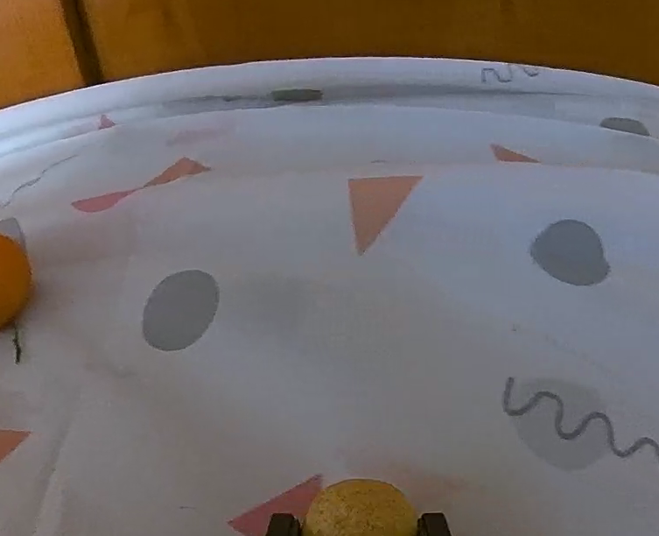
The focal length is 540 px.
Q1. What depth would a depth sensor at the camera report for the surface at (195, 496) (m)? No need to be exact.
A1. 0.13 metres

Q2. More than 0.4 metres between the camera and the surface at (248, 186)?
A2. No

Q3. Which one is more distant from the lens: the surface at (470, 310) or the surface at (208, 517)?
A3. The surface at (470, 310)

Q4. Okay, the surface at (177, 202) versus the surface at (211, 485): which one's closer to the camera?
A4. The surface at (211, 485)

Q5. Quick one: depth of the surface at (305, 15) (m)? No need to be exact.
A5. 0.30 metres

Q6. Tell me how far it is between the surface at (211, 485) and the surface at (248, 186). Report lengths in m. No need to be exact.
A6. 0.11 metres

